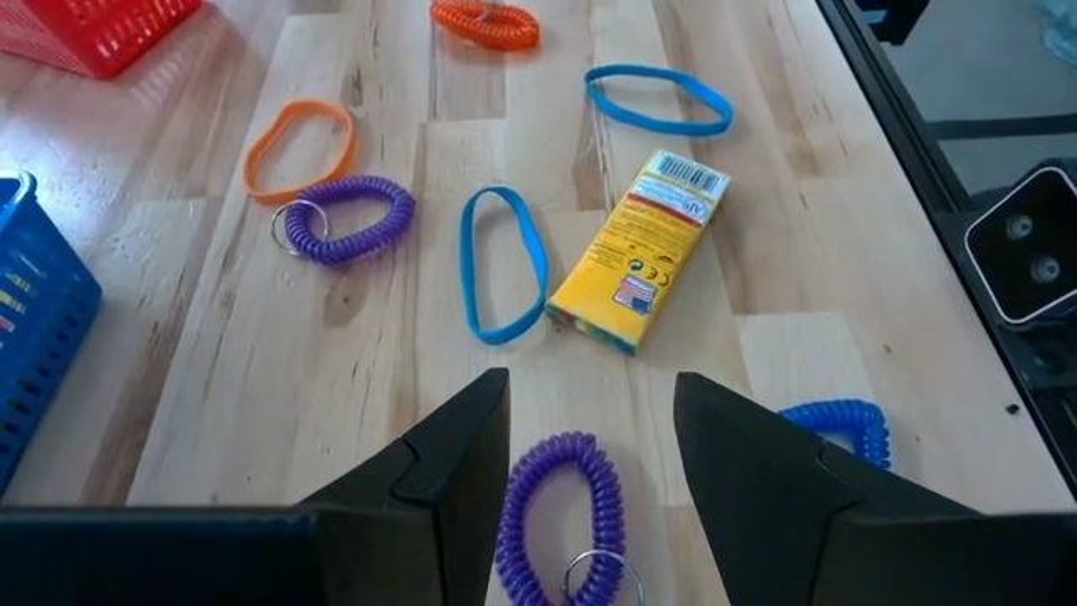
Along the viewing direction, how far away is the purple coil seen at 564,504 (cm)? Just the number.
17.9

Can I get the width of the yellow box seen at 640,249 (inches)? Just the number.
1.4

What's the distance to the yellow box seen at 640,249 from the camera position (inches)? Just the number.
8.4

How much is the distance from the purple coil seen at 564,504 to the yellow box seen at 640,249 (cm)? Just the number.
9.9

